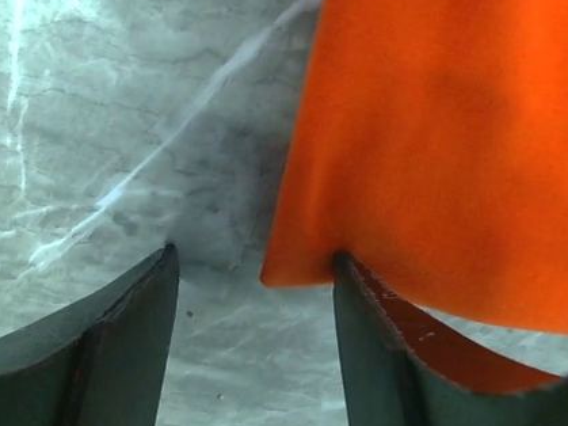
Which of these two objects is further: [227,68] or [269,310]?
[269,310]

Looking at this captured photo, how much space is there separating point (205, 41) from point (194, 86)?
0.011 m

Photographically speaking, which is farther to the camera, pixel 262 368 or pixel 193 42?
pixel 262 368

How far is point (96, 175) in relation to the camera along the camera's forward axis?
13.4 centimetres

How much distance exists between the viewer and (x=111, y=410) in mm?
91

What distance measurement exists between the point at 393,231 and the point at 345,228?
0.49 inches

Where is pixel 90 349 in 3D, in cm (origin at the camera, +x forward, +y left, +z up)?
(8.1, 3.0, -2.1)

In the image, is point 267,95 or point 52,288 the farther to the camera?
point 52,288

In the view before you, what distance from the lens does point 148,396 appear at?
11.6 centimetres

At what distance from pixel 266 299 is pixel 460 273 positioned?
57 millimetres

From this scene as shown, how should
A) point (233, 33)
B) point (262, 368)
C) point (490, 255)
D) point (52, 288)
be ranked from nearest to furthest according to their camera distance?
1. point (233, 33)
2. point (490, 255)
3. point (52, 288)
4. point (262, 368)

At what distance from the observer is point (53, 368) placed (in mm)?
69

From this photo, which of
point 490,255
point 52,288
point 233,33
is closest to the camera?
point 233,33

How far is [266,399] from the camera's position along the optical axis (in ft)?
0.640

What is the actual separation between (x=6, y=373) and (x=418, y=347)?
0.188ft

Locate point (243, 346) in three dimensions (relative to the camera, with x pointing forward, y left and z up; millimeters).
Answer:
(176, 13, -44)

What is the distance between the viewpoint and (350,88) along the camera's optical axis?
0.378 feet

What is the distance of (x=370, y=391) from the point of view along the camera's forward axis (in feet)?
0.293

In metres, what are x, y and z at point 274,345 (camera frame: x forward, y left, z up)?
(0.177, 0.003, -0.044)

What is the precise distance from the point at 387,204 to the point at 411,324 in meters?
0.045

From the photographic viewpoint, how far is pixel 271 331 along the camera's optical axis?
6.79 inches

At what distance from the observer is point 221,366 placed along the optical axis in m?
0.183
